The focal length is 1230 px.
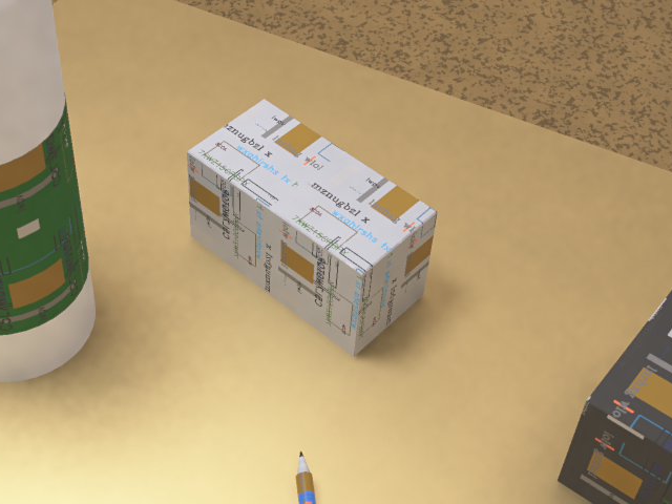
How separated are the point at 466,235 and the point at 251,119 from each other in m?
0.148

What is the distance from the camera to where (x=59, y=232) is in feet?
1.943

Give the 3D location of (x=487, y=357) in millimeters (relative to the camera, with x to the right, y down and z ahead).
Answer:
(83, 58, 675)

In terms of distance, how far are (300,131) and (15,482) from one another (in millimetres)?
240

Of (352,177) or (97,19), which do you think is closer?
(352,177)

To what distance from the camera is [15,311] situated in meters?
0.606

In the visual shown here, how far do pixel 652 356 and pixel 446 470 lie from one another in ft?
0.389

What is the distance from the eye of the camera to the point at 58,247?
1.959ft

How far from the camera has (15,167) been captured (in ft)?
1.776

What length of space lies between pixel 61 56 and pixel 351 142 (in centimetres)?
20.6

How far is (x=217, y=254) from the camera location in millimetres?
710

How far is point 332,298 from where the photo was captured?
25.62 inches

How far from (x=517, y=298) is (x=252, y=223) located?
15.9cm

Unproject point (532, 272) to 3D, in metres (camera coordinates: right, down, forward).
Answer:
(0.114, 0.012, 0.718)

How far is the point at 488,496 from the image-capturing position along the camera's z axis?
2.026 feet

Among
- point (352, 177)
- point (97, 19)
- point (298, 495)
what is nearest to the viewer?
point (298, 495)

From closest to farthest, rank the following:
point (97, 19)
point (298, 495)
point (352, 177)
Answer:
point (298, 495) → point (352, 177) → point (97, 19)

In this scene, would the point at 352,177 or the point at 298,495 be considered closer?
the point at 298,495

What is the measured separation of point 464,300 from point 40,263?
242mm

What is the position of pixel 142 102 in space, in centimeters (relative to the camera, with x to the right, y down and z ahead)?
(-12.5, -9.7, 79.6)

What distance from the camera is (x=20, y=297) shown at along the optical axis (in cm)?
60.1

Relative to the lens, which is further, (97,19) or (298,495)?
(97,19)

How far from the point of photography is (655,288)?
0.715 m
